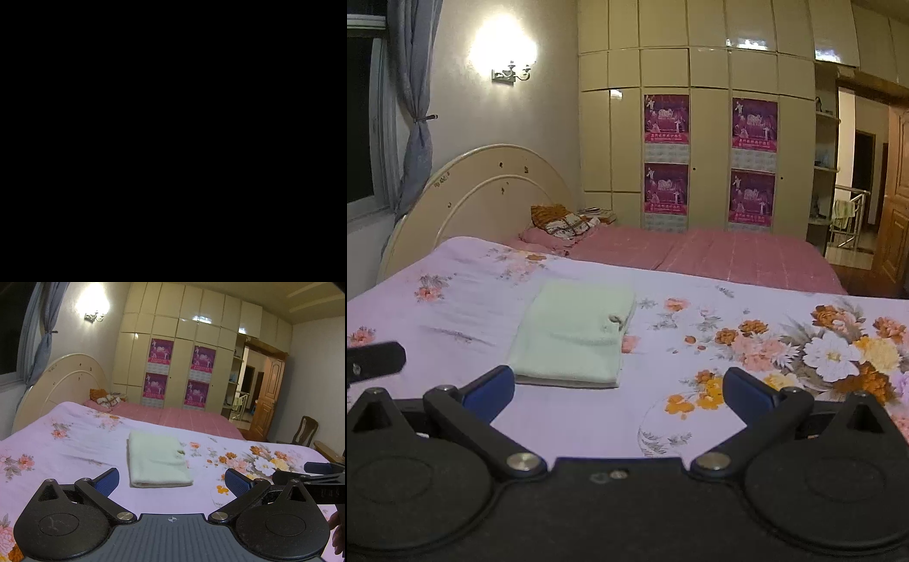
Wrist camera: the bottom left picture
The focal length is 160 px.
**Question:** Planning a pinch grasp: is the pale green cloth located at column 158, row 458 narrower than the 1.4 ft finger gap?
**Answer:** yes

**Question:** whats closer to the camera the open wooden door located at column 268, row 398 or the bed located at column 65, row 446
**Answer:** the bed

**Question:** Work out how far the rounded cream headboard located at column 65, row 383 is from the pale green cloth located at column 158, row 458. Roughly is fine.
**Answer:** approximately 5 ft

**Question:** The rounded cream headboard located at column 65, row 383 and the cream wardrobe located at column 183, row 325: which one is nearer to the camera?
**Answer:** the rounded cream headboard

